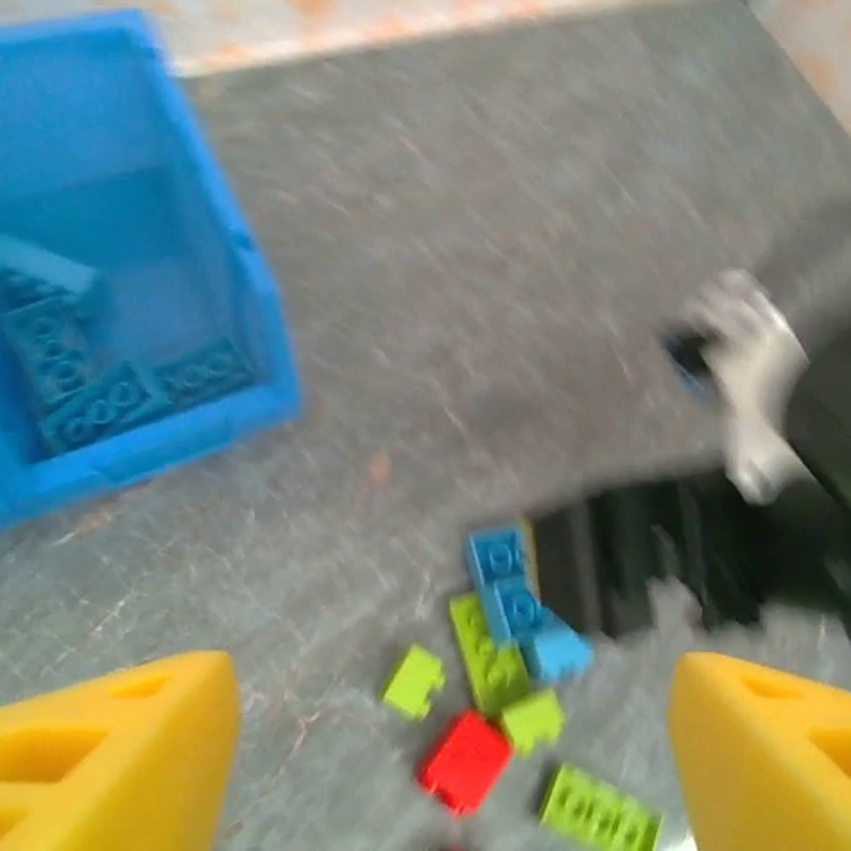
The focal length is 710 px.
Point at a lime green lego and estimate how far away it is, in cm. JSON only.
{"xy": [497, 672], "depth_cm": 40.0}
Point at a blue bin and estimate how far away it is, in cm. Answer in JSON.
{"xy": [51, 135], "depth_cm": 43.1}
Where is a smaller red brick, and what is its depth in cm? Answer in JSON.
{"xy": [470, 760], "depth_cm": 35.9}
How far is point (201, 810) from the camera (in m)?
0.082
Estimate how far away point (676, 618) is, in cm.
44.6
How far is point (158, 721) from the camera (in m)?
0.071
